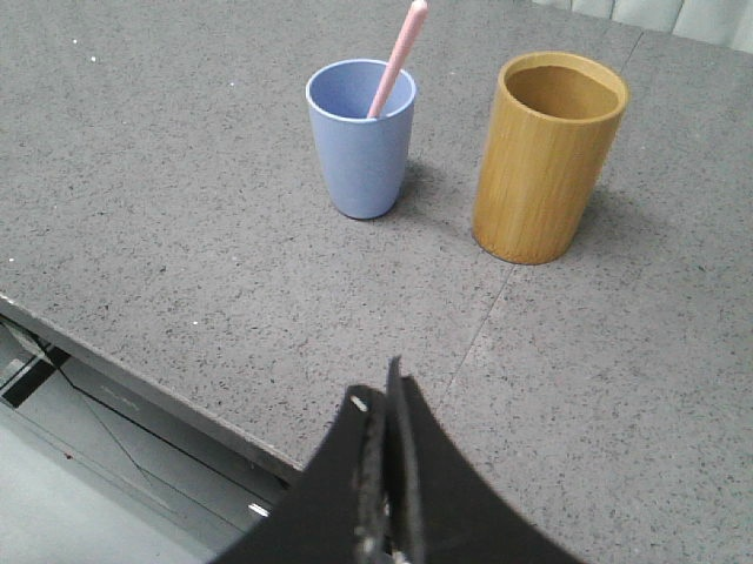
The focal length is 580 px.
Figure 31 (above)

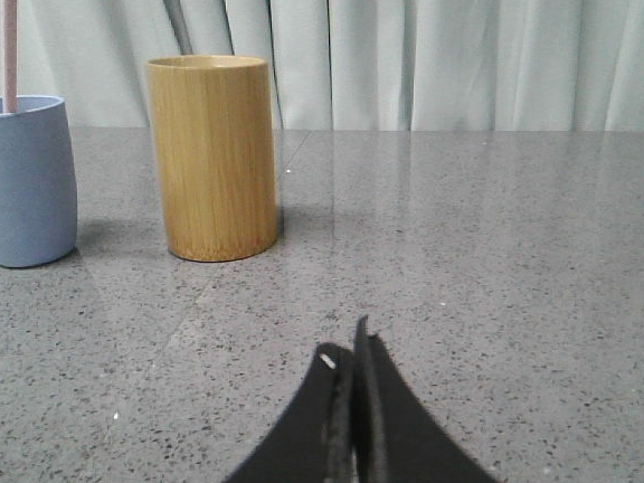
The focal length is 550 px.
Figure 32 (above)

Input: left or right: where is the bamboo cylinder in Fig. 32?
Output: left
